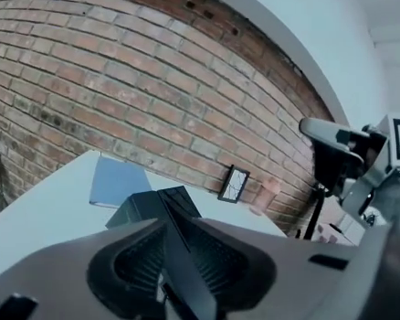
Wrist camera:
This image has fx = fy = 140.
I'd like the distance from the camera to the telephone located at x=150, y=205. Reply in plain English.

The depth of the telephone located at x=150, y=205 is 16.4cm.

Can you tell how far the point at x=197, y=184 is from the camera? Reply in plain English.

From the viewpoint of this photo, the point at x=197, y=184 is 54.7cm away.

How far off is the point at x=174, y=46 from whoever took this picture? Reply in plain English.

The camera sees the point at x=174, y=46 at a depth of 36.0cm.

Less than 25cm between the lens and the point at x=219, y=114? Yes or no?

no

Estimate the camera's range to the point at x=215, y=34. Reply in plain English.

The depth of the point at x=215, y=34 is 38.3cm.

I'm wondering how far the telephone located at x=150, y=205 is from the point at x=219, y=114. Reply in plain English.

The Euclidean distance from the point at x=219, y=114 to the telephone located at x=150, y=205 measures 41.3cm.

